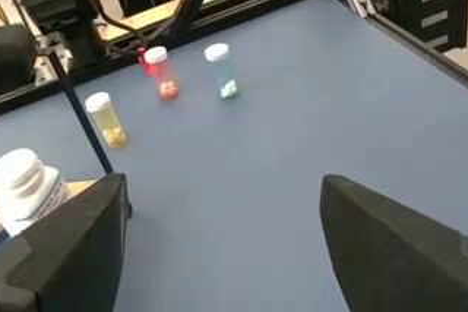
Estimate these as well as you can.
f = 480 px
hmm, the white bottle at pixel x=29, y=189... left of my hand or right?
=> Left
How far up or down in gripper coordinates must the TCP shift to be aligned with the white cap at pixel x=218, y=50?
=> Down: 0.063 m
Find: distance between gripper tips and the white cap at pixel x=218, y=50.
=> Roughly 0.435 m
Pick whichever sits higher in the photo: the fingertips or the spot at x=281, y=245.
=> The fingertips
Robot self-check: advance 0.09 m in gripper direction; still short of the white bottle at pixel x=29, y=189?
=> Yes
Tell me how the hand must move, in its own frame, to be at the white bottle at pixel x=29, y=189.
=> Left: 0.116 m, down: 0.107 m and forward: 0.191 m
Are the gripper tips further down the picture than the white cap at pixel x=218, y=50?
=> Yes
